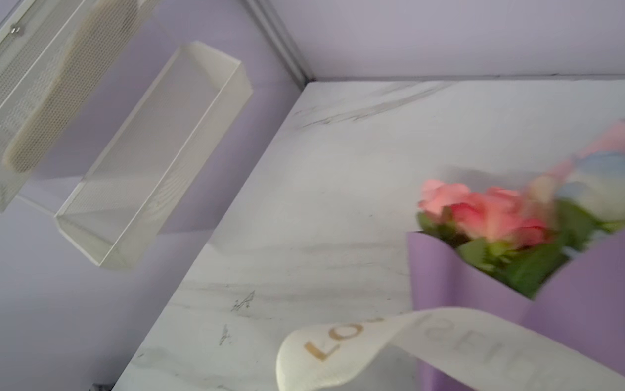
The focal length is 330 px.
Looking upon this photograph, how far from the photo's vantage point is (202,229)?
662 millimetres

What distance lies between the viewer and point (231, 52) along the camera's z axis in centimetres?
62.9

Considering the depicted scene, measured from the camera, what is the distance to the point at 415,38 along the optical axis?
52.2cm

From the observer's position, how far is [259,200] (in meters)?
0.60

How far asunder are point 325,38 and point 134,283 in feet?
1.81

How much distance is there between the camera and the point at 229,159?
0.67 metres

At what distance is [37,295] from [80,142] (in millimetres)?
245

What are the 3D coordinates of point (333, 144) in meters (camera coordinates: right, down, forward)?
(0.030, -0.078, 0.576)

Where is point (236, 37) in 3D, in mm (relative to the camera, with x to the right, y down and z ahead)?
(-146, -273, 631)

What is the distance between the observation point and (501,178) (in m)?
0.40

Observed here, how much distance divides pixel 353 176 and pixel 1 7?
49.9 centimetres

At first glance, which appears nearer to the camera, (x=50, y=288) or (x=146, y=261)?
(x=50, y=288)

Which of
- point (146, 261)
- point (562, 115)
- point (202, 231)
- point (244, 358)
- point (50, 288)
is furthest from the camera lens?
point (202, 231)

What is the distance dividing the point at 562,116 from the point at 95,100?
0.61 meters

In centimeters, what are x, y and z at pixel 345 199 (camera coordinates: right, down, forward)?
(4.5, 0.7, 49.8)

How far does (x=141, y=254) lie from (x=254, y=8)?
458 mm

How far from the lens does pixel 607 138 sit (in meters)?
0.36

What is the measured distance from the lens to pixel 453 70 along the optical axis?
0.53 metres

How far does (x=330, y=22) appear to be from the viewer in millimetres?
594

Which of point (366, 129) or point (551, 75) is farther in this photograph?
point (366, 129)

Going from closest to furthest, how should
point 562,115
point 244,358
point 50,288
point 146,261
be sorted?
point 562,115, point 244,358, point 50,288, point 146,261

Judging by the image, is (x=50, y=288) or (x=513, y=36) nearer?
(x=513, y=36)

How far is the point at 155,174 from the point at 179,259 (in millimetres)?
183
